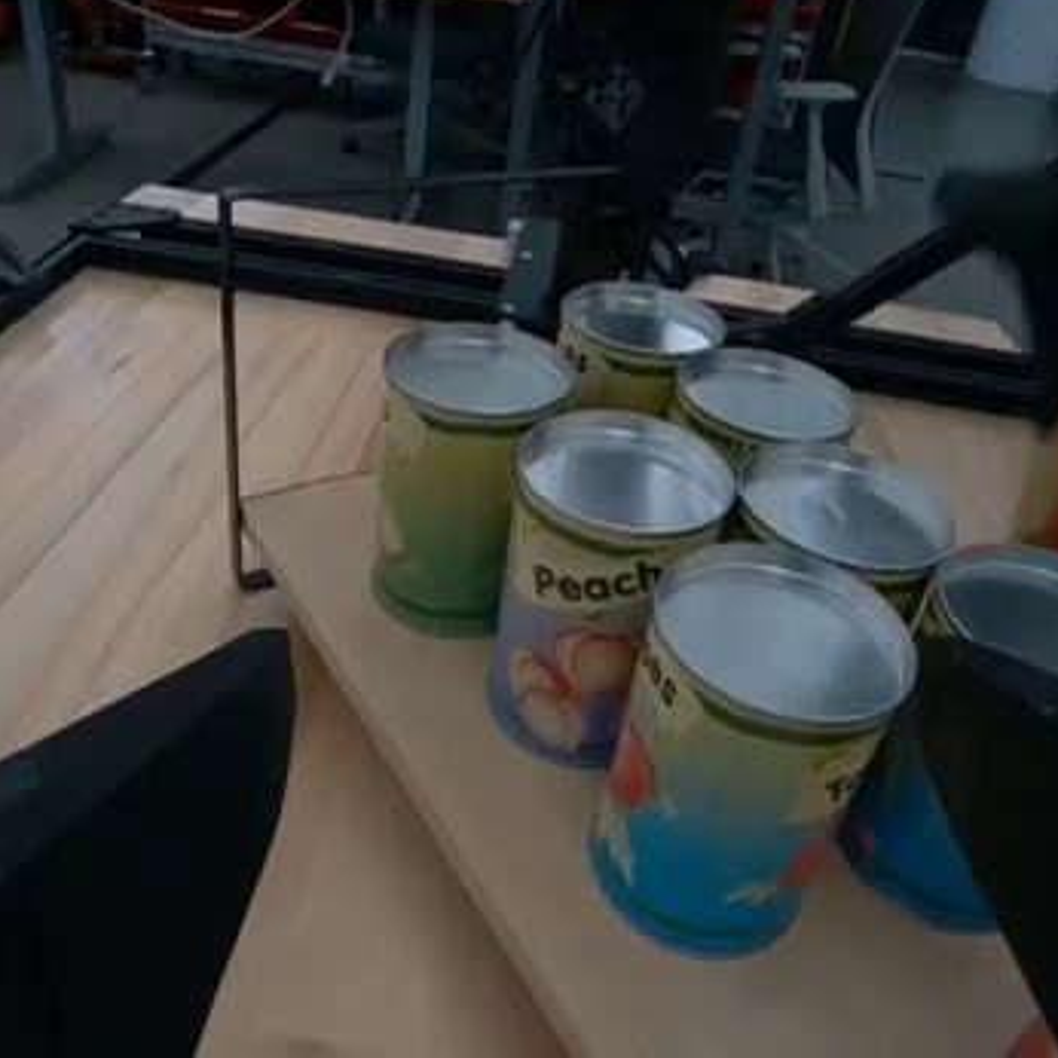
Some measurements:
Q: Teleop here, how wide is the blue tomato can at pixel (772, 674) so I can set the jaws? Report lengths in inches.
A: about 2.4 in
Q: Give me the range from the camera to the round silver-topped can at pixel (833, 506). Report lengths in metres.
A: about 0.308 m
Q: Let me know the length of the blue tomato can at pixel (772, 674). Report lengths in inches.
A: about 4.6 in
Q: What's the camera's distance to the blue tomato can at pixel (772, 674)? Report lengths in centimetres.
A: about 24.4 cm
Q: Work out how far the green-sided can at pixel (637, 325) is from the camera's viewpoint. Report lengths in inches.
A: about 15.8 in
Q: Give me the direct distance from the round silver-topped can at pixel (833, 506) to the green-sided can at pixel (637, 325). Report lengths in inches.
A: about 5.1 in
